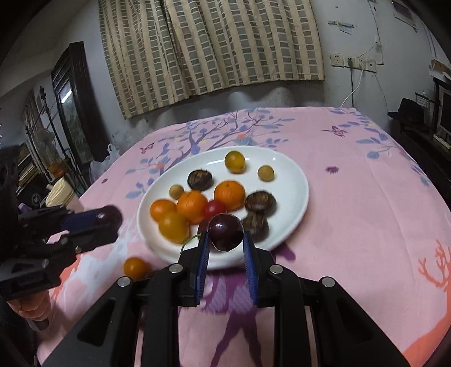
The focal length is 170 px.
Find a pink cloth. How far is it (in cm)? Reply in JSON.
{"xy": [354, 235], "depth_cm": 16.2}
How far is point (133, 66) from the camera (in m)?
0.835
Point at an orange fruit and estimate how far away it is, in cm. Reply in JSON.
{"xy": [191, 203], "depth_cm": 22.2}
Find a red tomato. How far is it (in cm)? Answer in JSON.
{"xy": [215, 207], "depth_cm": 21.2}
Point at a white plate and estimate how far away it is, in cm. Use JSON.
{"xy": [289, 187], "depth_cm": 24.2}
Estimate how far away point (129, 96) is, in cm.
103.0
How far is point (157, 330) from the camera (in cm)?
4.2
